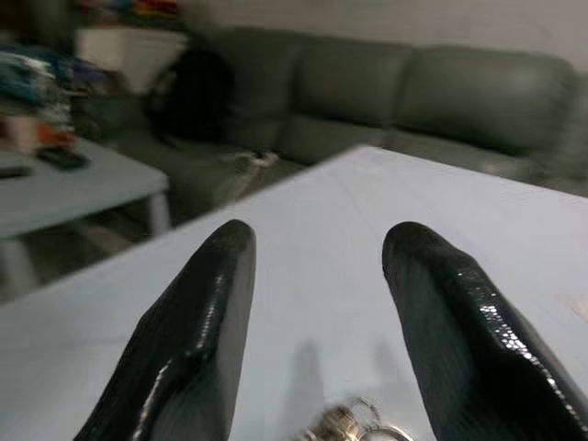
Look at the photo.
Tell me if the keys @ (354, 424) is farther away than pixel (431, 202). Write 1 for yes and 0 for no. 0
